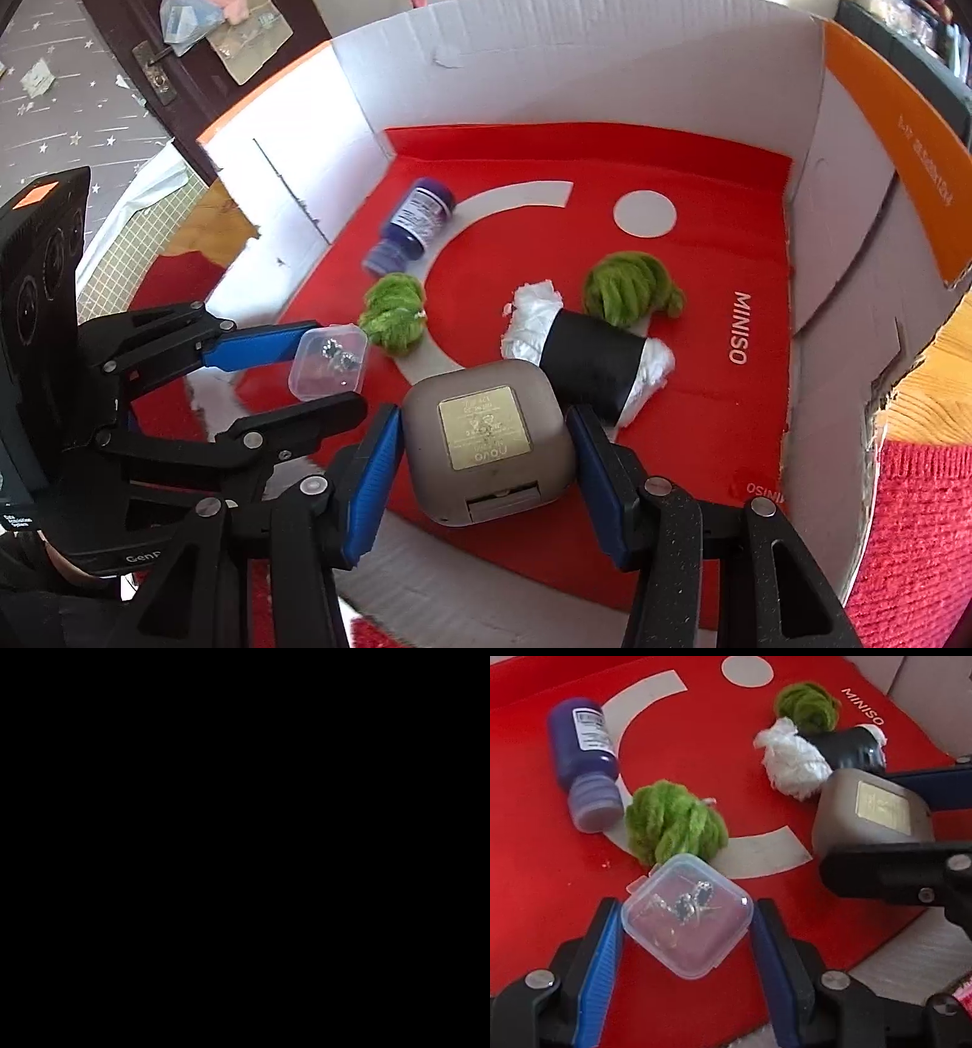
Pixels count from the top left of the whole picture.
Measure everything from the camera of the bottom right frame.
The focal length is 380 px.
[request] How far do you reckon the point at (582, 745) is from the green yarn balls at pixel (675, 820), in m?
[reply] ~0.050 metres
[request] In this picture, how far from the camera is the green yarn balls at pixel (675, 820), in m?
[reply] ~0.132 metres
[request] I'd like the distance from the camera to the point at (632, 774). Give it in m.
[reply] ~0.164 metres
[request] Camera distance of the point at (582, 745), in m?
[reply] ~0.137 metres
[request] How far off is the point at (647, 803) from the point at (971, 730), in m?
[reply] ~0.180 metres
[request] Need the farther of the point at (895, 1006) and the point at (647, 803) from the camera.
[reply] the point at (647, 803)
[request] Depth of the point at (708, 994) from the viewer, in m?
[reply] ~0.123 metres
